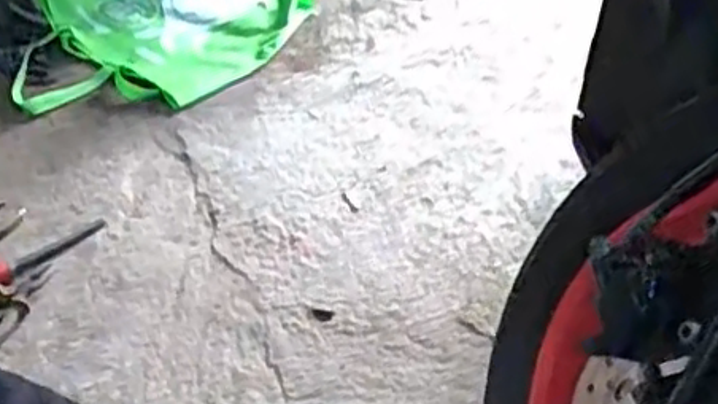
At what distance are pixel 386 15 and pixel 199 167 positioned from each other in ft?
1.642

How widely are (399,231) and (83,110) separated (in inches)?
18.94

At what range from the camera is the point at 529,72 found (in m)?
1.448

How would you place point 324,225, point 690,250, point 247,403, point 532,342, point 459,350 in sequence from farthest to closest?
point 324,225
point 459,350
point 247,403
point 532,342
point 690,250

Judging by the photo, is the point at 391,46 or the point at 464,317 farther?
the point at 391,46

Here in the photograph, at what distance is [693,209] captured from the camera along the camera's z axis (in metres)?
0.623

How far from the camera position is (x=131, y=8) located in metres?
1.514

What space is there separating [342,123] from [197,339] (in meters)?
0.480

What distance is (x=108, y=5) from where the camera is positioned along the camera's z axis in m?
1.537

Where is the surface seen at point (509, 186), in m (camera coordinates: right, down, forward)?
(0.196, -0.017, 1.278)

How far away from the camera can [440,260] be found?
1139 mm

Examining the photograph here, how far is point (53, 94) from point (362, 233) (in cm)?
49.7

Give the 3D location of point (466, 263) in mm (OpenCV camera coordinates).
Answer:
(127, 76, 1137)

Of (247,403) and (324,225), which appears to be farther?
(324,225)

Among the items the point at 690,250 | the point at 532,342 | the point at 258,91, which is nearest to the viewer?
the point at 690,250

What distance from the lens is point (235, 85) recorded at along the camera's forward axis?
136.9 centimetres

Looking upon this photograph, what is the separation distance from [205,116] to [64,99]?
20.5 cm

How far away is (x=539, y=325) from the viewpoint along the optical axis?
78.5cm

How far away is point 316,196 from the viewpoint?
1212 mm

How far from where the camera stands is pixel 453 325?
3.475 ft

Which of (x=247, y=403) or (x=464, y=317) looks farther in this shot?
(x=464, y=317)

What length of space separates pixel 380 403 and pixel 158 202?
412mm

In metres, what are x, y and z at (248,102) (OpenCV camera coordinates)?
(-0.162, -0.144, 1.338)
